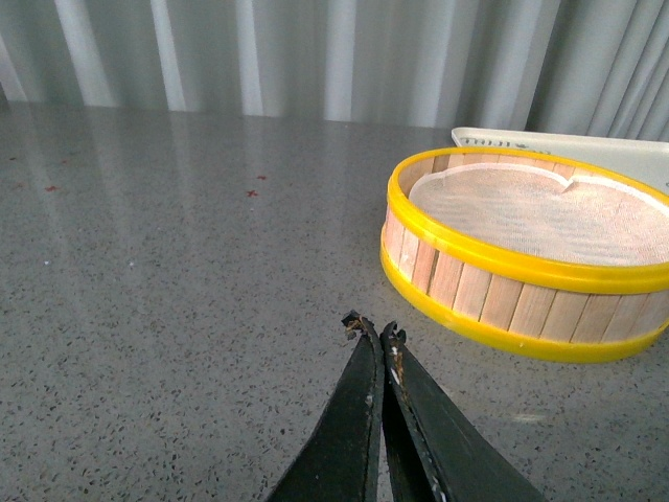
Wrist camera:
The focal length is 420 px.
Operator: Give me the range from the camera to the point at (241, 20). In cm, please.
Robot: Approximately 65.7 cm.
Operator: Determine the distance from the point at (23, 473) to the point at (96, 80). In cm, please.
Robot: Approximately 73.1 cm.
Operator: Is the camera more than 100 cm away from the point at (96, 80)?
Robot: No.
Operator: Depth to the point at (194, 78), please. In cm, please.
Robot: Approximately 72.1 cm.
Operator: What distance is the point at (378, 66) from the camera at in cm?
Robot: Approximately 70.4 cm.
